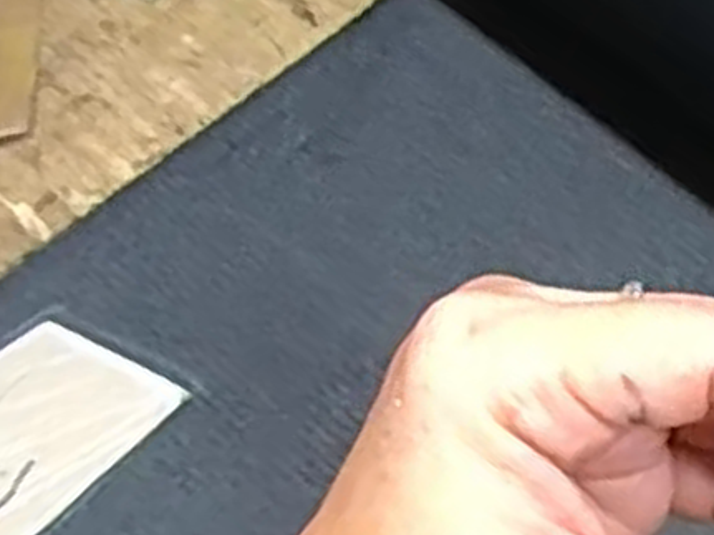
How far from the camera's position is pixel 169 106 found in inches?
20.26

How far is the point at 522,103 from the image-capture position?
1.640 ft

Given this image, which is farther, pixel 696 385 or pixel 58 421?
pixel 58 421

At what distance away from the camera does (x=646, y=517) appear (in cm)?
21.5

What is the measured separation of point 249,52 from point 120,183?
8.2 centimetres

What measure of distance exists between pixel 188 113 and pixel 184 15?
57 mm

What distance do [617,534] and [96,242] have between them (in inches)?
12.21

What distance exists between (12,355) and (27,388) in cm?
1.5

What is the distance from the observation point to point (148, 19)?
54.3cm

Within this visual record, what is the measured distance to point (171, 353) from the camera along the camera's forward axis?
1.507 feet

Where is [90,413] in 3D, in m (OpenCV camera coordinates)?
(-0.093, 0.050, 0.444)

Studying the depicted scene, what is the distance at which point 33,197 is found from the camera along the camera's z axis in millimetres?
497

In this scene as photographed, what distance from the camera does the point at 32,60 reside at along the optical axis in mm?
535

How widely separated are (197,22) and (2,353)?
0.172 metres

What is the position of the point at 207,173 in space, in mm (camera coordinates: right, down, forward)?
(-60, -39, 495)

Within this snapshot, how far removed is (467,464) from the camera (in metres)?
0.178

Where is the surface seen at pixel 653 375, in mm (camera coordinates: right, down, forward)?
(42, 15, 171)

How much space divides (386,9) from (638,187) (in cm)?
14.3

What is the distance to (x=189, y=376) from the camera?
45.1 centimetres
